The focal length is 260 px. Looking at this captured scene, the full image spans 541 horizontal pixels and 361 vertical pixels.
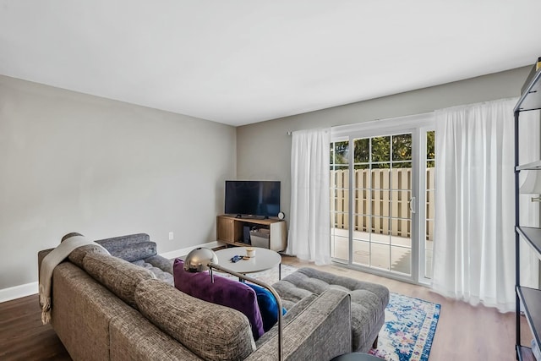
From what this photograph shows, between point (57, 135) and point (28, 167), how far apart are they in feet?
1.57

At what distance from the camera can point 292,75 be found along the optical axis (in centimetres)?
275

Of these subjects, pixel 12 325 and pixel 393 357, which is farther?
pixel 12 325

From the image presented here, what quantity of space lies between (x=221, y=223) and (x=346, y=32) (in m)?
3.78

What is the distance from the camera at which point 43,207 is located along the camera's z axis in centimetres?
301

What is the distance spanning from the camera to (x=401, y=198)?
335 cm

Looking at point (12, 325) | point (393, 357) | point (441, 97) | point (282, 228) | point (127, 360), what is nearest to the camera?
point (127, 360)

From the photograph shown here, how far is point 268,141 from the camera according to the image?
15.6ft

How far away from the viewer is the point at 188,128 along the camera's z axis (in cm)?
444

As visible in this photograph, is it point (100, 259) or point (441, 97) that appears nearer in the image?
point (100, 259)

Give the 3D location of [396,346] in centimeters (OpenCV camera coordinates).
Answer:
(99, 131, 202)

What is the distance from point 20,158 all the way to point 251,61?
110 inches

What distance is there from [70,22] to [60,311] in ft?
6.59

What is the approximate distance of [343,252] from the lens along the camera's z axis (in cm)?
398

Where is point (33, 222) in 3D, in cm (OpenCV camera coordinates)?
(-273, 49, 295)

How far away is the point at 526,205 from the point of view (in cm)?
241

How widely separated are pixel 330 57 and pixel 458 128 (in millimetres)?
1671

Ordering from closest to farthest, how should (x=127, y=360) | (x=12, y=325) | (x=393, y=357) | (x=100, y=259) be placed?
(x=127, y=360) → (x=100, y=259) → (x=393, y=357) → (x=12, y=325)

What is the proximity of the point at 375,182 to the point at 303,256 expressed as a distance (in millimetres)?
1585

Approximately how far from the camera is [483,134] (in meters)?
2.66

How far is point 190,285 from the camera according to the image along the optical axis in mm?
1373

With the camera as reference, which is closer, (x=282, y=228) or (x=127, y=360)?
(x=127, y=360)

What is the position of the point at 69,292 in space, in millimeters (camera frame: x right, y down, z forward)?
(-1201, 668, 1531)
